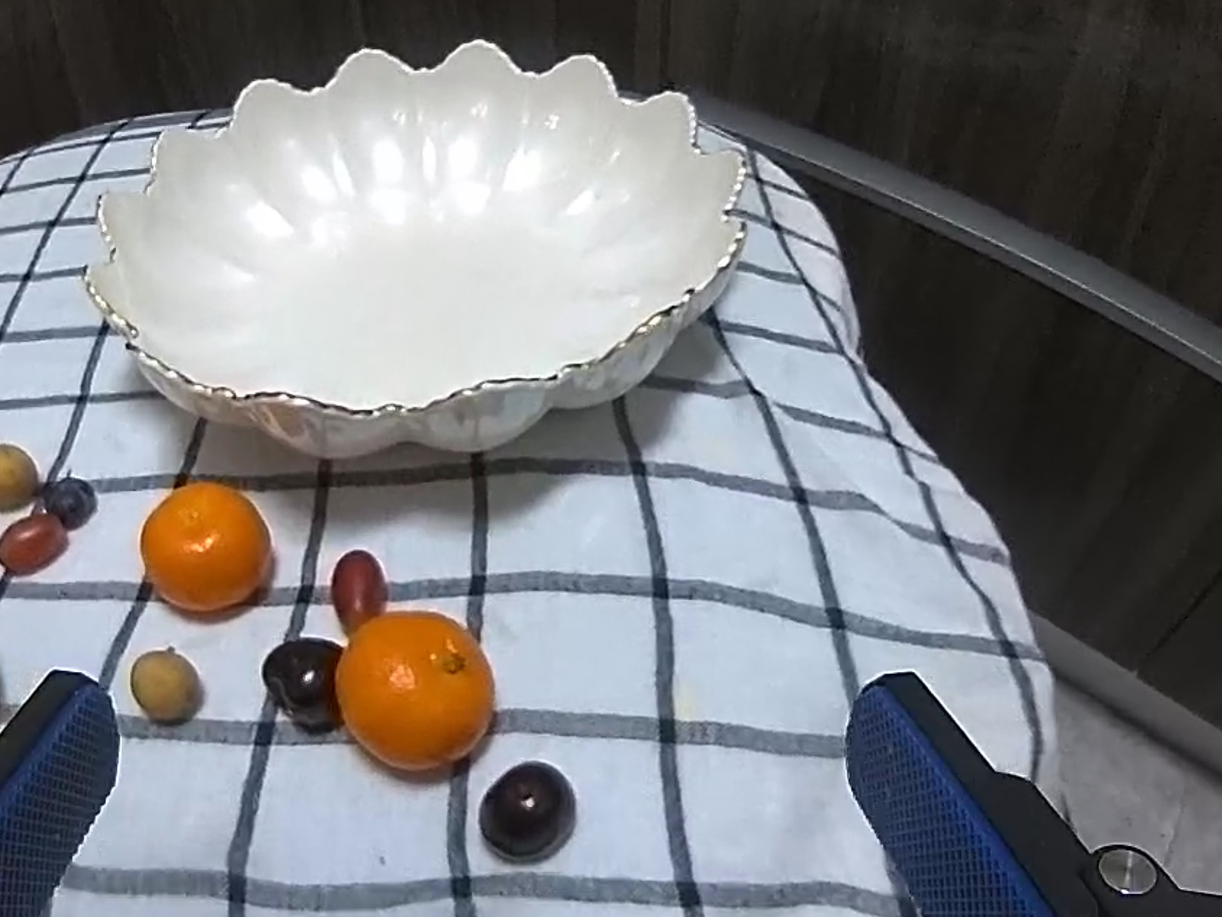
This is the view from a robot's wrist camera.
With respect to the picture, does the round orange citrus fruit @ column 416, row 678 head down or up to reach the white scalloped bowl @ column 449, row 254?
Up
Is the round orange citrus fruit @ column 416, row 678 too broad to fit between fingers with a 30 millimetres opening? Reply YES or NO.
YES
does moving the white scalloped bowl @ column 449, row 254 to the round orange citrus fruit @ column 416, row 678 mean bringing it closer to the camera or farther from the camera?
Closer
